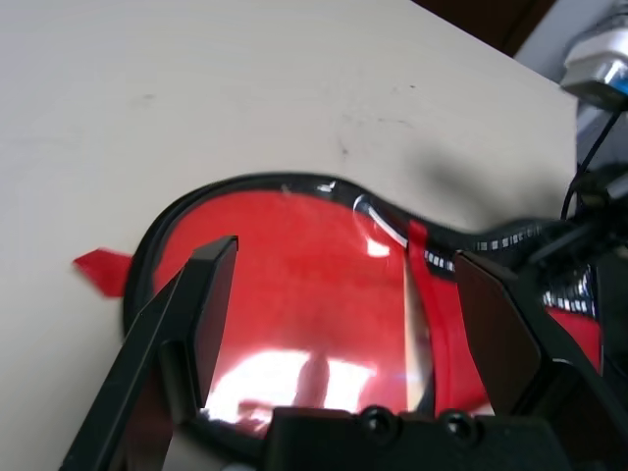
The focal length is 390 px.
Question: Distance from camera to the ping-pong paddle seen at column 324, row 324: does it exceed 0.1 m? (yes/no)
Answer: yes

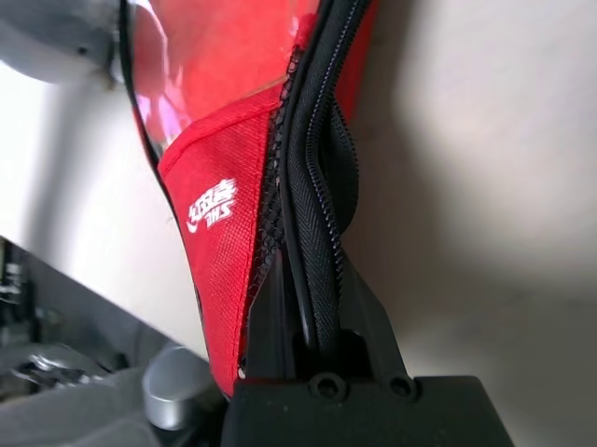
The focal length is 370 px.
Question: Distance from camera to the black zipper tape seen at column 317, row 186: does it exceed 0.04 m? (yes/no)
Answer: yes

